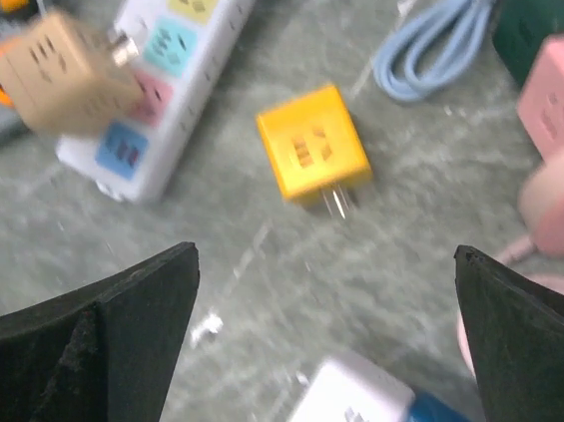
If a pan meant to centre the long white power strip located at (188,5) went the wrong way, which edge of the view would the long white power strip drift toward, right or left?

left

Should a gripper that must stay clear of the dark green cube located at (561,1) avoid moving right from the long white power strip, as seen by the camera?

yes

If this image loads line by line from the top down, which of the long white power strip or the tan plug appears on screen first?

the long white power strip

To avoid crossing, the arm entering from the image's right edge should take which object, the dark green cube located at (561,1) or the tan plug?

the dark green cube

If this photo were printed as a transparency, would the tan plug appear on the left or right when viewed face-down?

right

